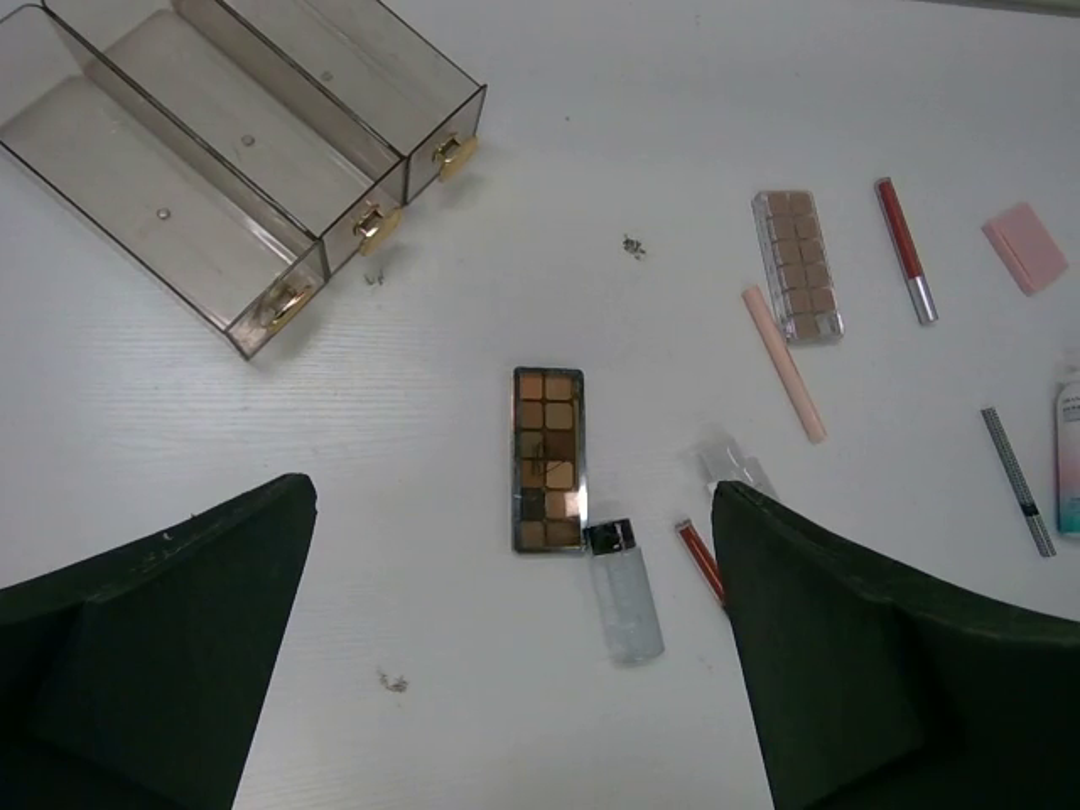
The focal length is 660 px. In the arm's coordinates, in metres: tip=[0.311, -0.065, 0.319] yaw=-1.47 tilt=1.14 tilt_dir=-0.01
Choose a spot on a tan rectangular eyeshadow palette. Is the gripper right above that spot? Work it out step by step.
Tan rectangular eyeshadow palette: at (549, 395)
Spot straight below the gripper: (420, 548)
Gap right in the image ~ 0.084 m
Gap up in the image ~ 0.107 m
Image right, in the arm's axes = (cos(yaw), sin(yaw)) = (cos(-1.47), sin(-1.47)) = (0.101, -0.995)
Image up, in the arm's axes = (-sin(yaw), cos(yaw)) = (0.995, 0.101)
Move = gap right * image right + gap up * image up = 0.084 * (0.101, -0.995) + 0.107 * (0.995, 0.101) = (0.115, -0.073) m
Target = tip + move = (0.311, -0.065) + (0.115, -0.073) = (0.426, -0.138) m
Distance to move = sqrt(0.115**2 + (-0.073)**2) = 0.136 m
Lined up (within 0.02 m)? 0.136 >= 0.02, so no
